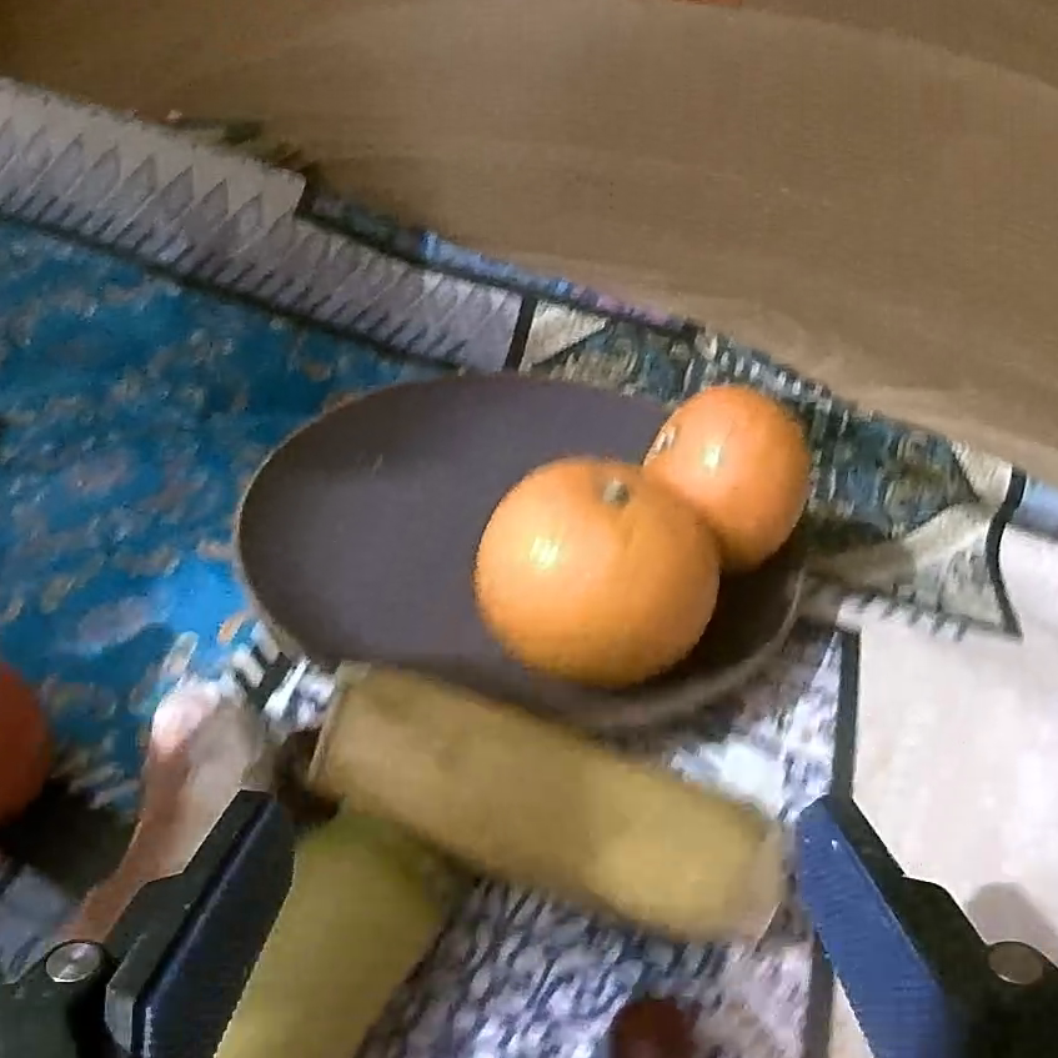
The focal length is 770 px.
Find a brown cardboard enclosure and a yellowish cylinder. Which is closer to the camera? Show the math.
Brown cardboard enclosure: at (1002, 195), depth ≈ 24.5 cm
Yellowish cylinder: at (550, 807), depth ≈ 15.4 cm
Compare the depths: 15.4 < 24.5
Closer: yellowish cylinder
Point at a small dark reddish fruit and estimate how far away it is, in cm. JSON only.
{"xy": [653, 1051], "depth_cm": 13.8}
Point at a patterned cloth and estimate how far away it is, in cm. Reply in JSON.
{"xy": [86, 434], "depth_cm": 31.6}
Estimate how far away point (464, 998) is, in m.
0.156
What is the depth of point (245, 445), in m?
0.311
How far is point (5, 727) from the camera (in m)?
0.163
